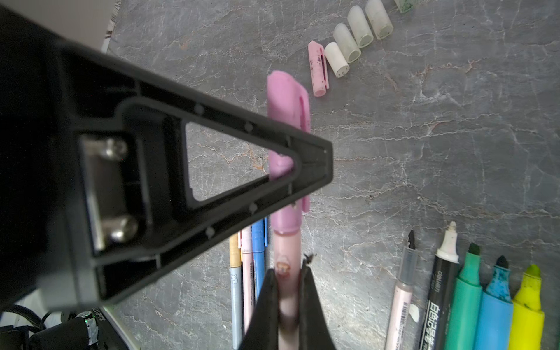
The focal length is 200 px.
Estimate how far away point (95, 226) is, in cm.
5.0
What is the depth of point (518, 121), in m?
0.149
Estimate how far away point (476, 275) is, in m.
0.142
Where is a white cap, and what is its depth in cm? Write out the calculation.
Position in the image: (335, 57)
Edge pixels: (327, 44), (344, 74)
Size in pixels = sqrt((344 - 327)**2 + (74 - 44)**2) = 34 px
Physical size ~ 3.4 cm
Depth = focal length * physical size / size in pixels = 200 * 3.4 / 34 = 20.0 cm
